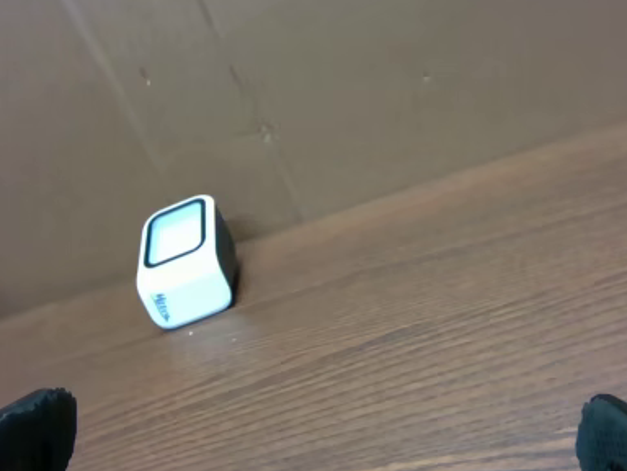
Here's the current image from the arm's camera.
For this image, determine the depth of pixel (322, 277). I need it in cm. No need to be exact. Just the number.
52
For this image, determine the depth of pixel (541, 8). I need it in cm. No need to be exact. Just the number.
51
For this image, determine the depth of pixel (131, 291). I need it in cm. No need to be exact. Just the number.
69
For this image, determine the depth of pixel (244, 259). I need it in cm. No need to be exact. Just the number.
64
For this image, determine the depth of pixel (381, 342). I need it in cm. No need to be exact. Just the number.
40
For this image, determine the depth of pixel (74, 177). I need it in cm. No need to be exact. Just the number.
68
